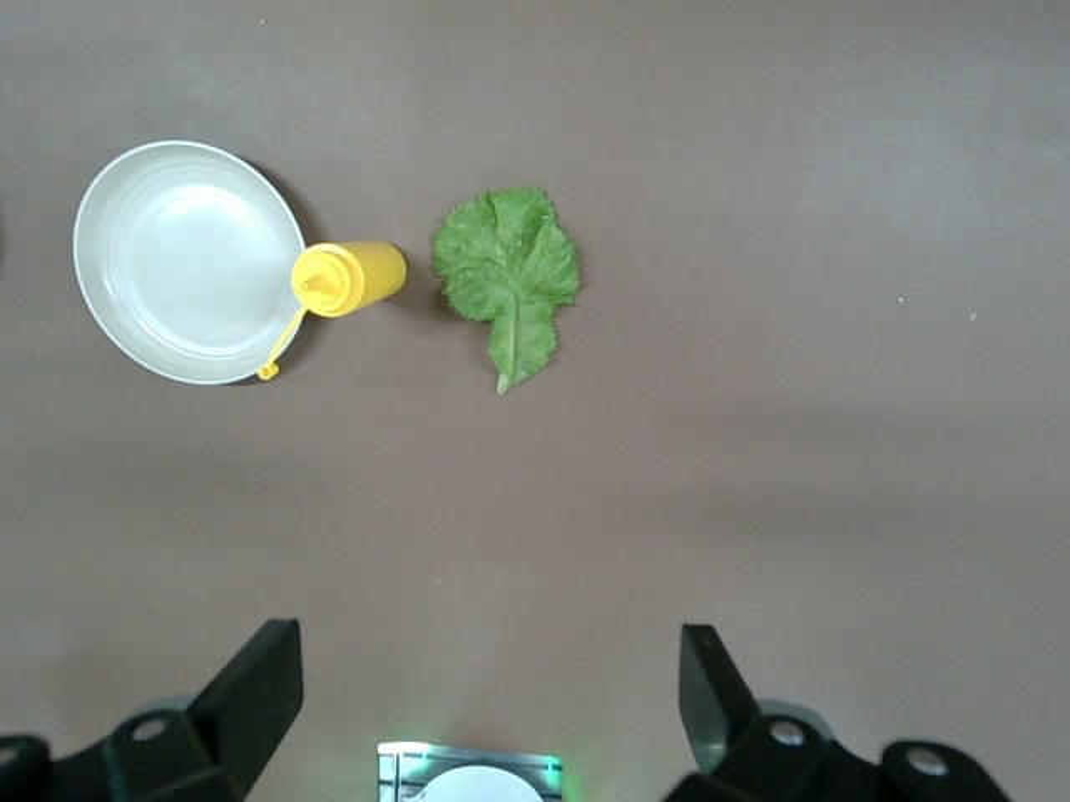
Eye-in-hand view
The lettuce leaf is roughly 0.109 meters across.
